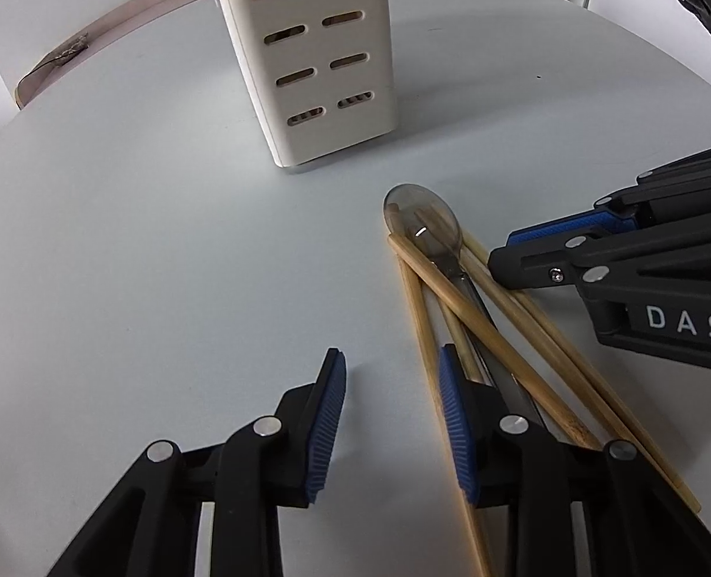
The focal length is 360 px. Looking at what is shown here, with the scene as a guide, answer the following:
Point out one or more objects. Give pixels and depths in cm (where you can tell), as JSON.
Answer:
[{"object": "cream slotted utensil holder", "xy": [313, 26], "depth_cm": 13.7}, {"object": "round white table", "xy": [166, 231], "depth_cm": 20.7}, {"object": "metal spoon", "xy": [423, 225]}]

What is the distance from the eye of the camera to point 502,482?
0.064m

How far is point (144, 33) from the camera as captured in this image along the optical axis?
513mm

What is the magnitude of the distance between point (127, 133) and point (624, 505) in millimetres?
418

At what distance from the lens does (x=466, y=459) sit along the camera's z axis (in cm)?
7.4

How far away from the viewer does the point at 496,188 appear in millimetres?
192

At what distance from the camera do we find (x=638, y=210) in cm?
11.2

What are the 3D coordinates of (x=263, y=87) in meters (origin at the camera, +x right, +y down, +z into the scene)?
(-0.049, -0.100, 0.158)

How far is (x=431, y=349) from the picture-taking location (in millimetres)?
146

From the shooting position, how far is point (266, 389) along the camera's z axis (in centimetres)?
15.3

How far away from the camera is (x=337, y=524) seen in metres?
0.121

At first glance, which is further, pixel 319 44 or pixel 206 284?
pixel 206 284

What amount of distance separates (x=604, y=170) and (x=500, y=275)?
13.0 centimetres

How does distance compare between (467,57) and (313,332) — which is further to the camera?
(467,57)

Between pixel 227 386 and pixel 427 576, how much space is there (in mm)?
118

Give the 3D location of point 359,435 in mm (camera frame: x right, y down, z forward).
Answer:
(0, 60, 138)

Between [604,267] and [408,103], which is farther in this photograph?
[408,103]

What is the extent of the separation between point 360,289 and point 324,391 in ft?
0.258
